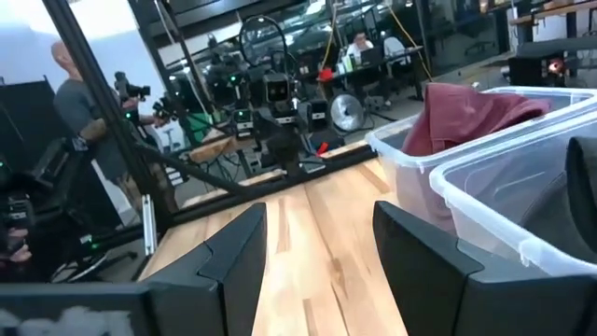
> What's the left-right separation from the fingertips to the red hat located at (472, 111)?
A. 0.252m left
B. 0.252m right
B.
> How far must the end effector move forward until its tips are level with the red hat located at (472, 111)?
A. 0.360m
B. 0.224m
A.
